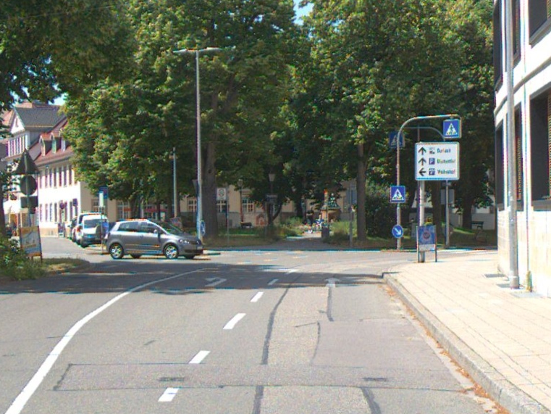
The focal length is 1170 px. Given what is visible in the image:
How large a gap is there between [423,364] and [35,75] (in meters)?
32.4

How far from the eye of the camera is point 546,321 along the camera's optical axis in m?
15.6

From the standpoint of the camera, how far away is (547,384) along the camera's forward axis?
10.0m

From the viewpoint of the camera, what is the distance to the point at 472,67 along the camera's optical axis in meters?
72.7

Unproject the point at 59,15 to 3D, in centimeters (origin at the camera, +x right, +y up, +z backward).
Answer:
(-564, 477, -3098)

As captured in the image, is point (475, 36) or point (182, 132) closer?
point (182, 132)

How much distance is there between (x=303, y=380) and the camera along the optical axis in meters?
11.3

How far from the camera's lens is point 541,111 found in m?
22.6

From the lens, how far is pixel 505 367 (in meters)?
11.3

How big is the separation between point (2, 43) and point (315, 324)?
20.6 m

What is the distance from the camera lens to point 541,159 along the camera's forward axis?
22628 millimetres

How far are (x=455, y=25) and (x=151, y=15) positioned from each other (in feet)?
53.9

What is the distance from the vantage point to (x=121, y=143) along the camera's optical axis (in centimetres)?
7293

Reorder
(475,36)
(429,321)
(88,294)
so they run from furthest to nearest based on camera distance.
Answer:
(475,36) > (88,294) > (429,321)

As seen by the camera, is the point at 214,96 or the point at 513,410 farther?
the point at 214,96

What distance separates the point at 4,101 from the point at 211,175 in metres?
24.1

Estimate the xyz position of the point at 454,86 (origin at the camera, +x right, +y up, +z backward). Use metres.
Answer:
(10.17, 6.51, -66.24)

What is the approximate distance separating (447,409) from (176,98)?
177 ft

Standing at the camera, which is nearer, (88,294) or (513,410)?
(513,410)

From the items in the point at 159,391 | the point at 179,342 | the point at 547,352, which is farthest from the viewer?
the point at 179,342

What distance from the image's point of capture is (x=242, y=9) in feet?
204

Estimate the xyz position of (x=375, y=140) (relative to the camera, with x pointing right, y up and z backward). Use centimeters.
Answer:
(586, 372, -6825)

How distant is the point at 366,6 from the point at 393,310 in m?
44.2
